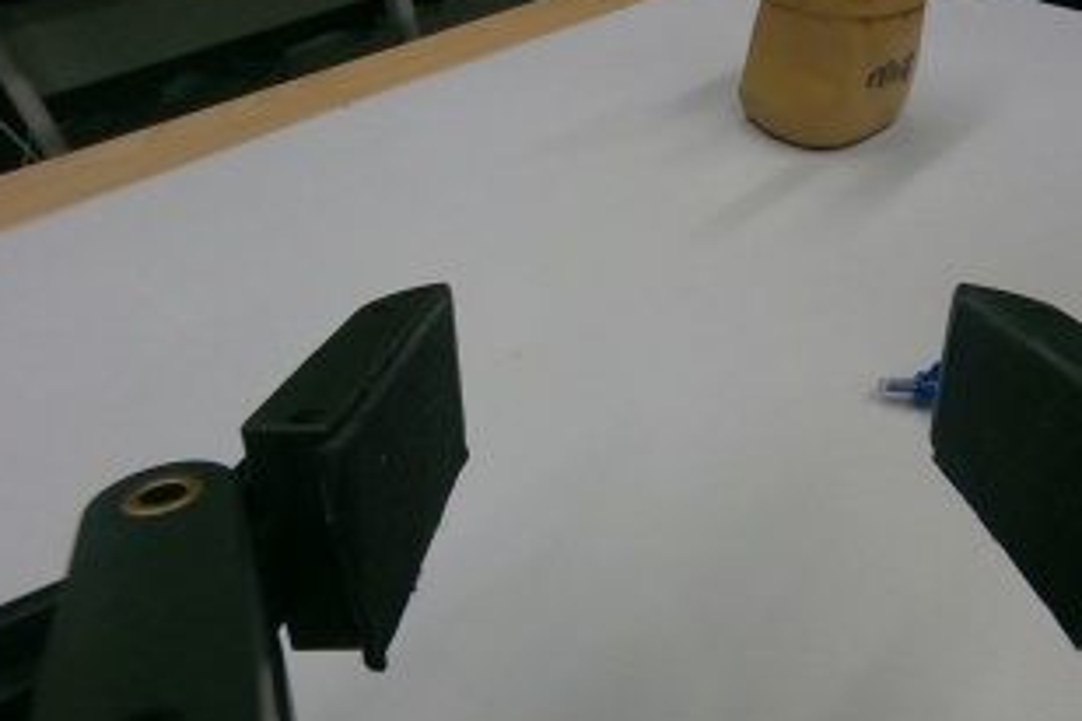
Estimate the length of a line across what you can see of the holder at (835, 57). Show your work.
Actual size ≈ 7.4 cm
Edges: (756, 25), (917, 60)
Size in pixels = √((917 − 756)² + (60 − 25)²) = 165 px
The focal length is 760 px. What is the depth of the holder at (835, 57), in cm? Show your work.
Depth = focal length × actual size ÷ size in pixels = 760 × 7.4 ÷ 165 = 34.1 cm
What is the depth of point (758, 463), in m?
0.222
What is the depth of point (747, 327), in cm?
26.5
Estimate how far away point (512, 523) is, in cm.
20.8
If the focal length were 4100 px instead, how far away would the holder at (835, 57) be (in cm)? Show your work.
Depth = focal length × actual size ÷ size in pixels = 4100 × 7.4 ÷ 165 = 183.9 cm
